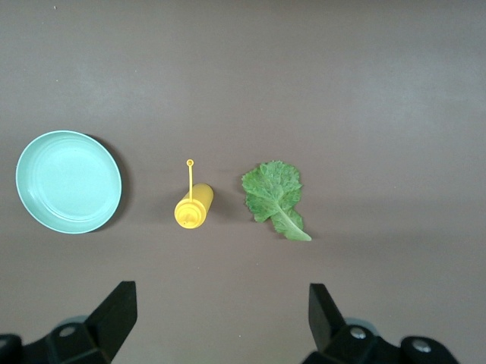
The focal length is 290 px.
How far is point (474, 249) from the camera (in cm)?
59.6
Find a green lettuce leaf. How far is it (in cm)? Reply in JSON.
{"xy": [273, 196], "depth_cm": 55.8}
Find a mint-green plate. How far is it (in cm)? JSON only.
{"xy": [68, 182], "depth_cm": 57.0}
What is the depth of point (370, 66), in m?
0.539
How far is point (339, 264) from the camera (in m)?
0.602
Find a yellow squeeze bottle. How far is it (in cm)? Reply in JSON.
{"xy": [194, 206], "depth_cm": 43.0}
